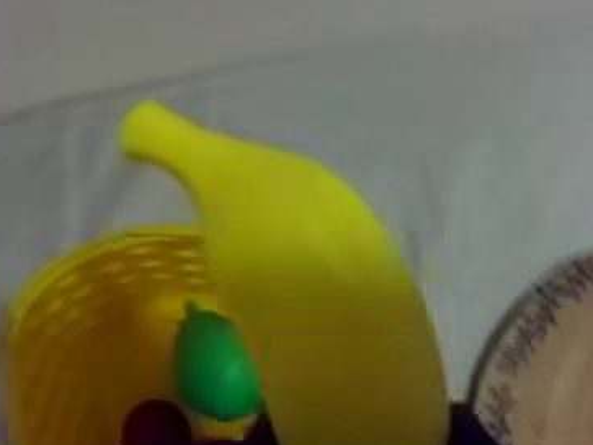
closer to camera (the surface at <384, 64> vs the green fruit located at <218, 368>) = the green fruit located at <218, 368>
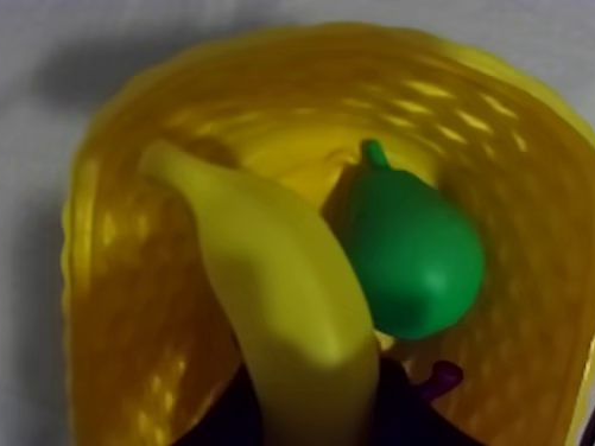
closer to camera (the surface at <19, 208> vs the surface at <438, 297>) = the surface at <438, 297>
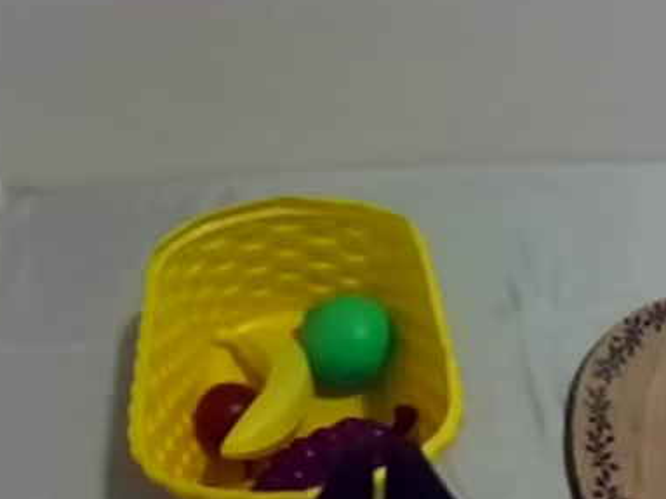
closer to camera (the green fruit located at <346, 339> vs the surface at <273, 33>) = the green fruit located at <346, 339>
